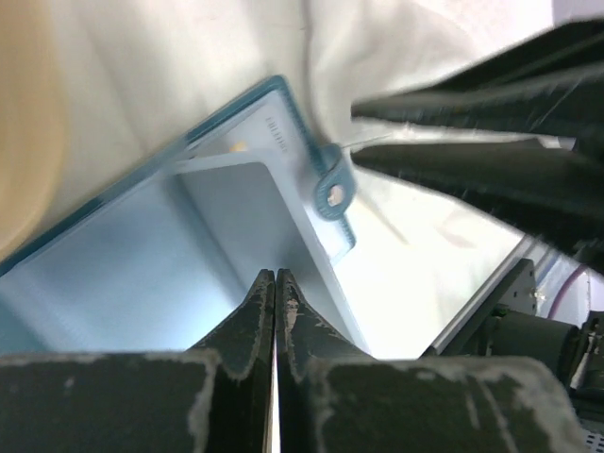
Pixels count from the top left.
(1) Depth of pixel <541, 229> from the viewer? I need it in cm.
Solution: Approximately 11.2 cm
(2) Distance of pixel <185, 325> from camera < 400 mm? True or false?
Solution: True
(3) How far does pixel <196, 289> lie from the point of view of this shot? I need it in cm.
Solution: Approximately 16.3 cm
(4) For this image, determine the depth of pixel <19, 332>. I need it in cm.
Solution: Approximately 12.4 cm
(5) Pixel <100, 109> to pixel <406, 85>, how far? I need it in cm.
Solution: Approximately 14.5 cm
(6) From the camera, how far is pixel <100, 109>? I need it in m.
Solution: Approximately 0.142 m
